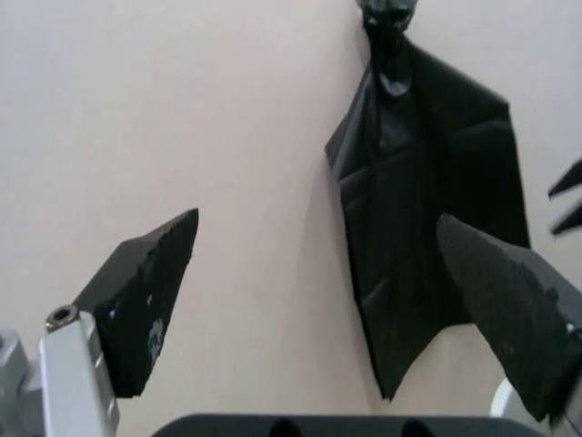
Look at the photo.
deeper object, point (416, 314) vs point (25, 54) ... Point (416, 314)
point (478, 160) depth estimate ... 43cm
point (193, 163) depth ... 40cm
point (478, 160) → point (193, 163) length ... 41cm
